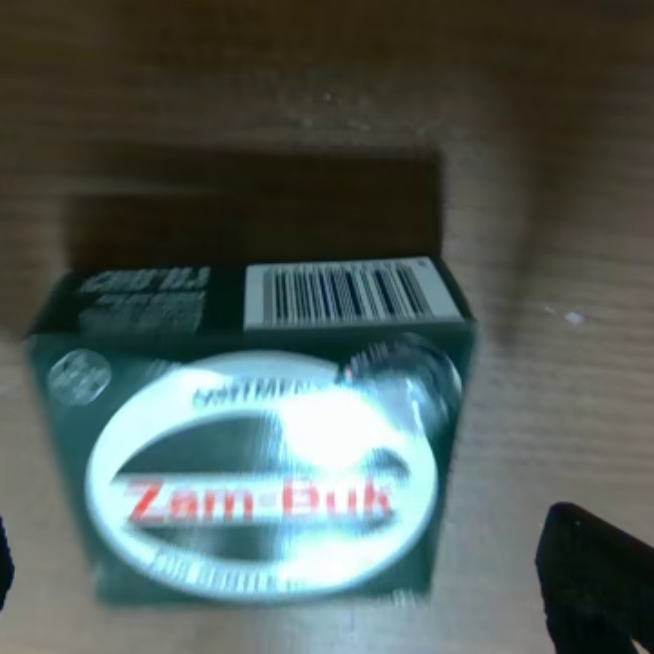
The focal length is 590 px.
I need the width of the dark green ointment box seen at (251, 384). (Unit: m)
Maybe 0.058 metres.
